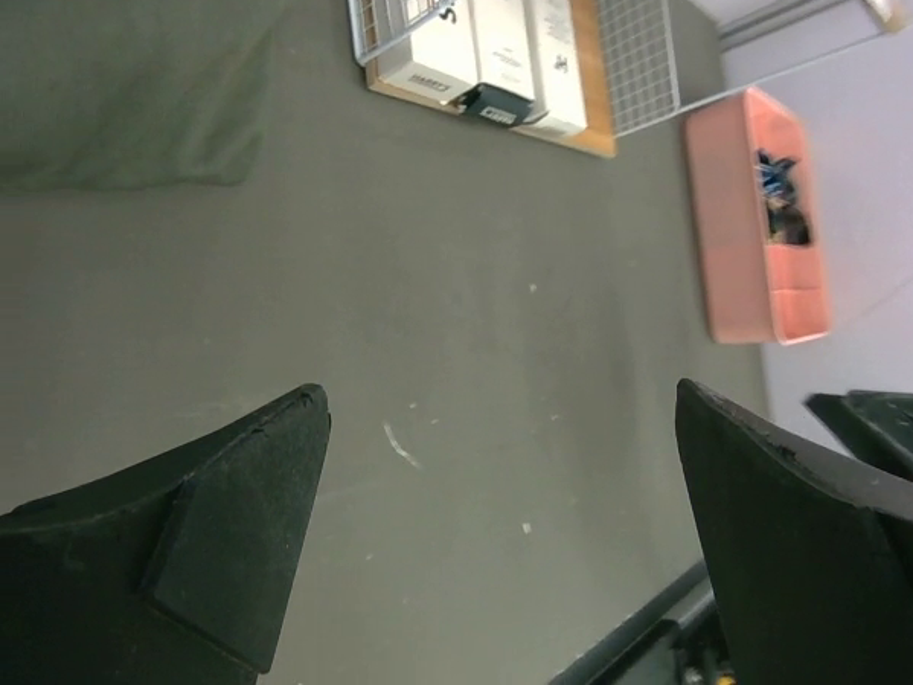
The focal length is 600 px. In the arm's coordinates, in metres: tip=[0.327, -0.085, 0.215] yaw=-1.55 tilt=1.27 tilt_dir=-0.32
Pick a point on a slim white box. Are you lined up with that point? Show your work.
Slim white box: at (503, 58)
Where the gripper would land if lowered vertically: (195, 430)
Offset right in the picture ~ 0.151 m
Offset up in the picture ~ 0.258 m
Picture right, in the arm's axes = (cos(yaw), sin(yaw)) = (cos(-1.55), sin(-1.55)) = (0.021, -1.000)
Picture up, in the arm's axes = (-sin(yaw), cos(yaw)) = (1.000, 0.021)
Move = offset right * picture right + offset up * picture up = 0.151 * (0.021, -1.000) + 0.258 * (1.000, 0.021) = (0.261, -0.146) m
New position = tip + move = (0.327, -0.085) + (0.261, -0.146) = (0.588, -0.231) m
Length of the move = sqrt(0.261**2 + (-0.146)**2) = 0.299 m
Lined up (within 0.02 m)? 0.299 >= 0.02, so no
